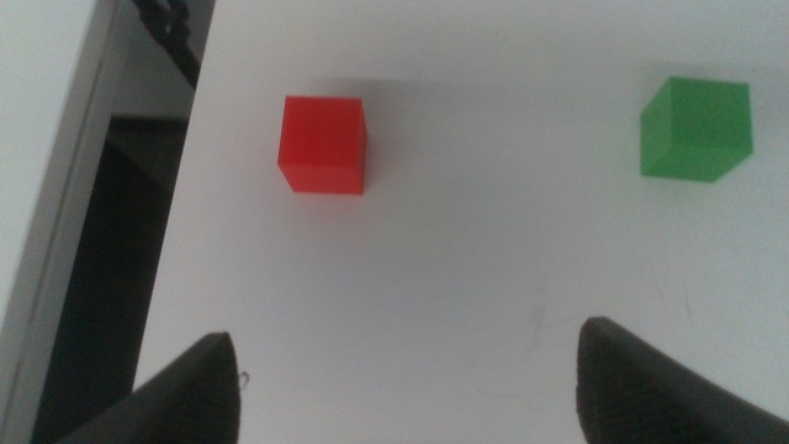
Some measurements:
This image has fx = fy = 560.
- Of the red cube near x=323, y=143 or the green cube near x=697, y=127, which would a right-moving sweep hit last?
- The green cube
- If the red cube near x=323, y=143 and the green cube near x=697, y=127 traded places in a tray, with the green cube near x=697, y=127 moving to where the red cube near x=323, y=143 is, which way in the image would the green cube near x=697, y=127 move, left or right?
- Left
